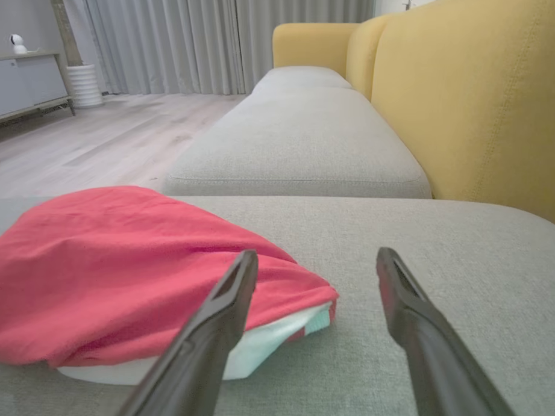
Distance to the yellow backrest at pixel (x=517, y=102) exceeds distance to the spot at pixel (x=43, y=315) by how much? 0.24 m.
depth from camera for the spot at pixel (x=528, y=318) 0.20 m.
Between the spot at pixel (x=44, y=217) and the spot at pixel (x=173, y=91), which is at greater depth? The spot at pixel (x=173, y=91).
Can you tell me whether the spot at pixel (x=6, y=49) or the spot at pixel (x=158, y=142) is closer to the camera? The spot at pixel (x=158, y=142).
